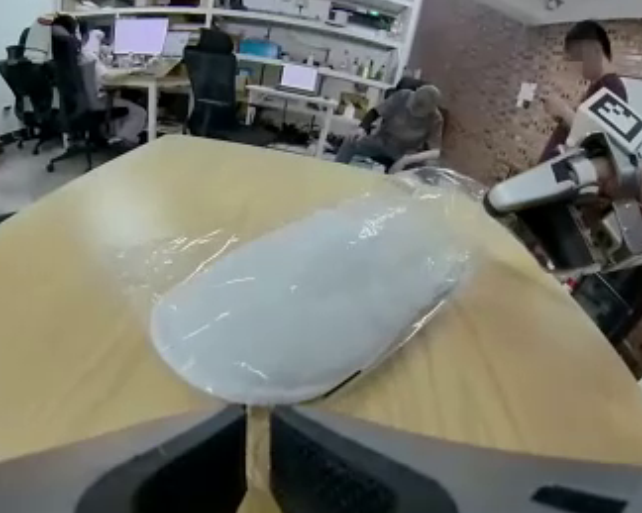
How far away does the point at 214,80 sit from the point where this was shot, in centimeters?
Approximately 184.4 centimeters.
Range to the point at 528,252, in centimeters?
Maybe 39.5 centimeters.
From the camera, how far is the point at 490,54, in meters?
The depth is 3.892 meters.
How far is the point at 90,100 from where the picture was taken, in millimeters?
It's 1605 millimeters away.
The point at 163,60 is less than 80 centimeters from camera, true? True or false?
false
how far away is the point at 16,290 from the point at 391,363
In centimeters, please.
About 22.6 centimeters, straight-line.
